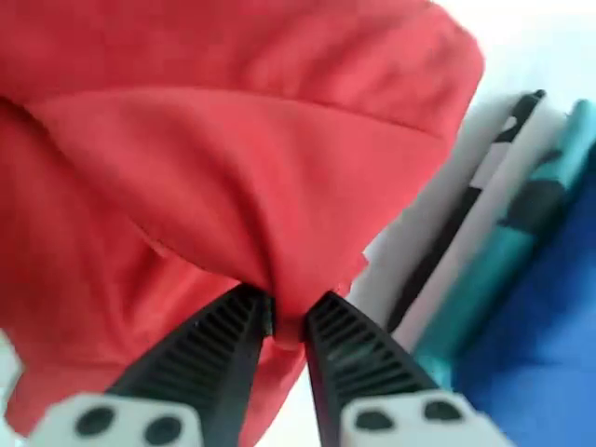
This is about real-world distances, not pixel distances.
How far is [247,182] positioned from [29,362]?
0.144 metres

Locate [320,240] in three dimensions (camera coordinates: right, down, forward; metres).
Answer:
(0.004, 0.005, 0.129)

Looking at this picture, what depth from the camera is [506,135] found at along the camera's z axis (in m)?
0.178

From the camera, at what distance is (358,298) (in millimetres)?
205

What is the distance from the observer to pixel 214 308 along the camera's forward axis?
110 millimetres

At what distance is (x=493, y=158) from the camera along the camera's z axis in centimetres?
18.0

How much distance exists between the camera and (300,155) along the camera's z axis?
130 millimetres

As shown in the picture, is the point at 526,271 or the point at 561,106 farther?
the point at 561,106

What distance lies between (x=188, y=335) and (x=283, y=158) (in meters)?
0.059

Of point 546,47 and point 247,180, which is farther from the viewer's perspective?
point 546,47

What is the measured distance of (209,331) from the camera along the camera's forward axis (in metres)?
0.102

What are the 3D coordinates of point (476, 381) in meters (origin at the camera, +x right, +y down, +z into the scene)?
(0.056, 0.052, 0.140)

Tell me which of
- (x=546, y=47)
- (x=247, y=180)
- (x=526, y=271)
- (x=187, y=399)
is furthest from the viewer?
(x=546, y=47)

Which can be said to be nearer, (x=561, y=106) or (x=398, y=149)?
(x=398, y=149)

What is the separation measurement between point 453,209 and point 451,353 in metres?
0.068

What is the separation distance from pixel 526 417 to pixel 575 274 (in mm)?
48

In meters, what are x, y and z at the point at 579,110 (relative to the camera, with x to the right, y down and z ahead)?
(0.098, -0.041, 0.151)

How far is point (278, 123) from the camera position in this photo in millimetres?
130

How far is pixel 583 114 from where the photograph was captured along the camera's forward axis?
5.91 inches

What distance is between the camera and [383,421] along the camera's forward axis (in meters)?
0.075

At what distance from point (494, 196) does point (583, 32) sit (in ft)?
0.277

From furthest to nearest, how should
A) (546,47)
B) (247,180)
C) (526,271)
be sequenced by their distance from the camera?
(546,47), (526,271), (247,180)

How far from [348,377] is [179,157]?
3.18 inches
